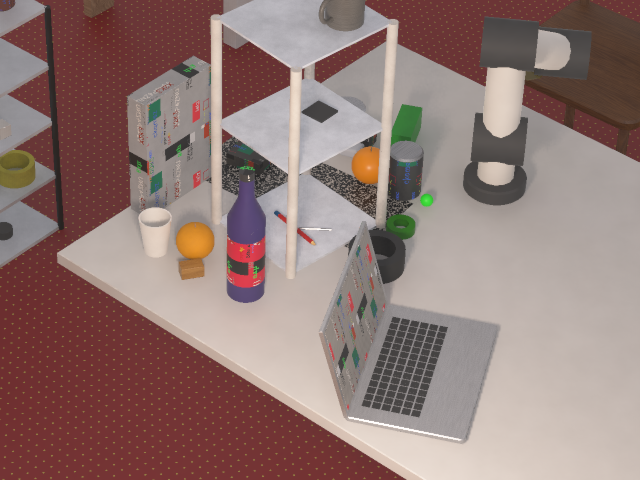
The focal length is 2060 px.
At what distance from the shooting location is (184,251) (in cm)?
416.2

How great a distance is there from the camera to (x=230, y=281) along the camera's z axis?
160.73 inches

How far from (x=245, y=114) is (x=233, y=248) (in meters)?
0.30

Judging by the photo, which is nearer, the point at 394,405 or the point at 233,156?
the point at 394,405

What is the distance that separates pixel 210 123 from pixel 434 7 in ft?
7.23

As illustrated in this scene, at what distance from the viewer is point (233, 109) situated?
19.484 ft

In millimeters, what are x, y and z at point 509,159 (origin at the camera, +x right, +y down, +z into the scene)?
(396, -168, 4307)

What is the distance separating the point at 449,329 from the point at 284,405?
103.7 centimetres

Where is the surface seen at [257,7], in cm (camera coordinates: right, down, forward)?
(-12.2, -45.2, 401.2)

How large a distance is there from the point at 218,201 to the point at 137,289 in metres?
0.27

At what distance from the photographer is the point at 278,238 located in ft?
13.95

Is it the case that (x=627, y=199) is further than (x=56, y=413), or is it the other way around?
(x=56, y=413)

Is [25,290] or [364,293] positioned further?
[25,290]

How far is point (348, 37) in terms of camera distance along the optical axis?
3940 mm

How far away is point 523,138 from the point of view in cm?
428.3

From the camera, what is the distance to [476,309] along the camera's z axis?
4105mm

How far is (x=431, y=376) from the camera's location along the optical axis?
12.892 feet
